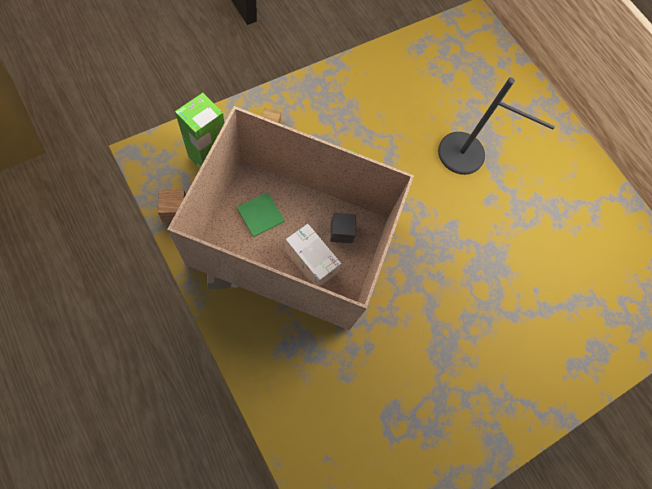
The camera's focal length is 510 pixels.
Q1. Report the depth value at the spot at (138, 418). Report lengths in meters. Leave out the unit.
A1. 1.9

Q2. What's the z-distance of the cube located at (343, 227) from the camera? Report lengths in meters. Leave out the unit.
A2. 1.2

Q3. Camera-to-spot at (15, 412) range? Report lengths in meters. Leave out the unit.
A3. 1.9

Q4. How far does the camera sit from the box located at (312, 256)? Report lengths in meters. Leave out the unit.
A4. 1.1

